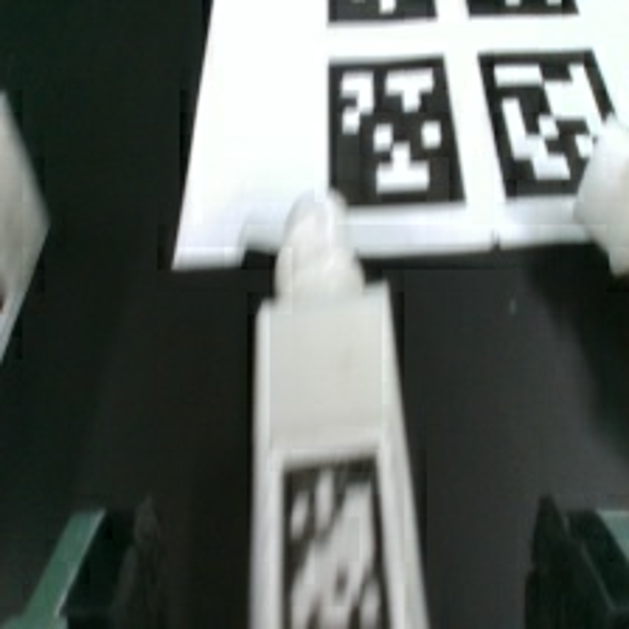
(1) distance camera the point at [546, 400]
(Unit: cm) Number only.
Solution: 12.5
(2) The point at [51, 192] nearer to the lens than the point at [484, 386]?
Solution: No.
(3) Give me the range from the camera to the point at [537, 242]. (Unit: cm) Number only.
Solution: 14.5
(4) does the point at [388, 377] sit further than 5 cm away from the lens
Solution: Yes.
